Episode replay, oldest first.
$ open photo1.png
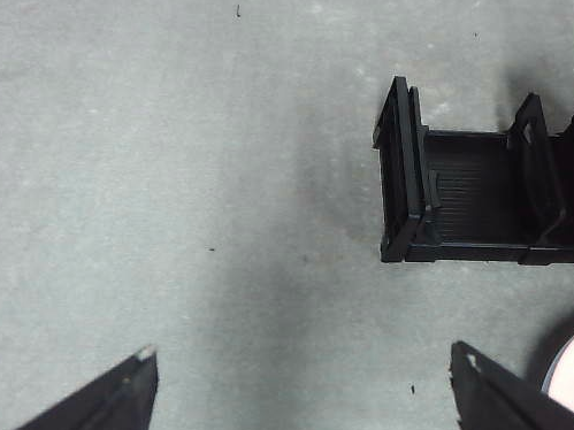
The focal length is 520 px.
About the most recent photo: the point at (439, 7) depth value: 21.1 inches
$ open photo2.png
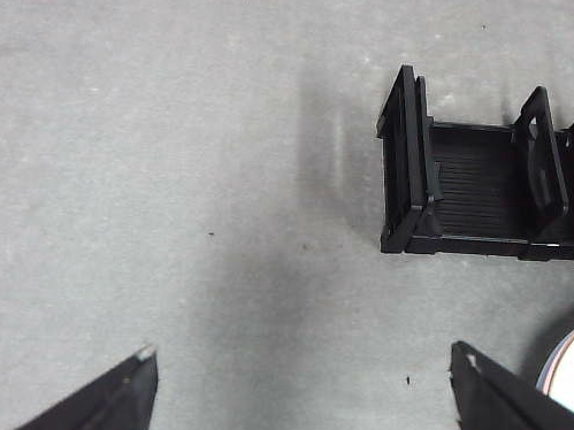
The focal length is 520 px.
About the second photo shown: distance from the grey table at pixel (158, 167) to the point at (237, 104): 3.5 inches
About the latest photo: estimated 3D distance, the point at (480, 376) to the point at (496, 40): 19.1 inches
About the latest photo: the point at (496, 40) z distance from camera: 20.1 inches
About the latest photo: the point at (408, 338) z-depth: 15.0 inches
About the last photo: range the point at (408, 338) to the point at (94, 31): 14.8 inches
